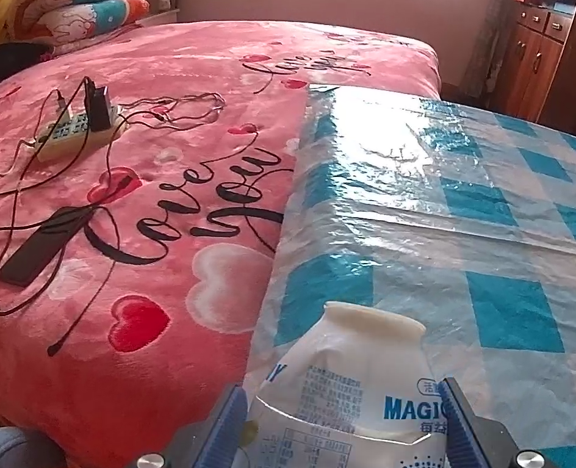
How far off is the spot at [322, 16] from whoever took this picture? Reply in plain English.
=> Around 234.1 centimeters.
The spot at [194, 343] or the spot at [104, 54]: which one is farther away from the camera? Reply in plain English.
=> The spot at [104, 54] sits farther back.
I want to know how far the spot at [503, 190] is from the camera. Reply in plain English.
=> Its depth is about 28.4 centimeters.
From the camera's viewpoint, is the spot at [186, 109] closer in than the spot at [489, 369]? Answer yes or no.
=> No
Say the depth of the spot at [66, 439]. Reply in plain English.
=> That's 25.6 centimeters.
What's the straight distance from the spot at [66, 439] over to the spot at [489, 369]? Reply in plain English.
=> Straight line: 33.9 centimeters.
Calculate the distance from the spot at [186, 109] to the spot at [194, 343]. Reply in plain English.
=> Straight line: 51.7 centimeters.
